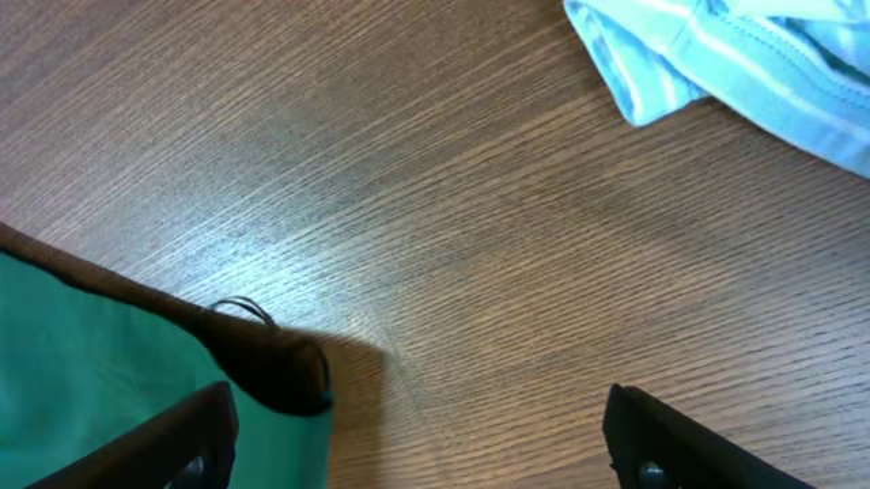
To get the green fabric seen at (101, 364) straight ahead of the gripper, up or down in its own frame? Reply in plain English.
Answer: For pointing at the green fabric seen at (101, 364), the required vertical shift in the tool frame is down.
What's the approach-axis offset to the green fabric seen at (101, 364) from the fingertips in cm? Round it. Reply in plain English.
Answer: The approach depth from the fingertips to the green fabric is about 13 centimeters.
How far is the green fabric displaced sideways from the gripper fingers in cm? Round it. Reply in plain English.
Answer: The left/right gap between the gripper fingers and the green fabric measures 19 centimeters left.
